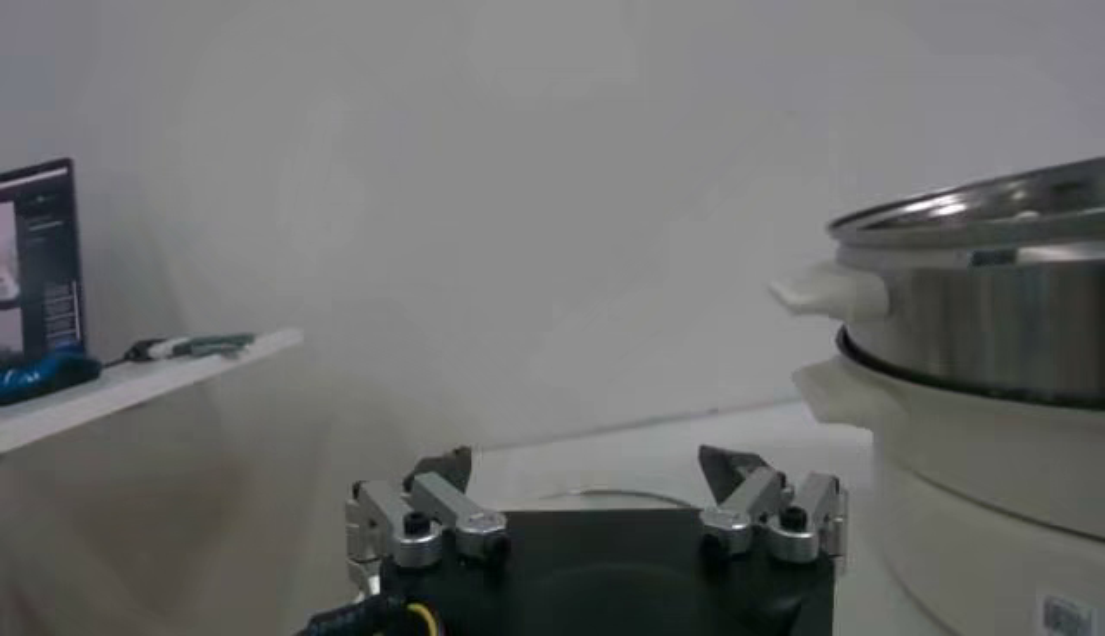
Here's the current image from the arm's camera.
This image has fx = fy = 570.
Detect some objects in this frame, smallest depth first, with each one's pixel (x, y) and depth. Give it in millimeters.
white electric steamer pot: [971, 341], 230 mm
blue object: [61, 368], 469 mm
computer monitor: [40, 267], 661 mm

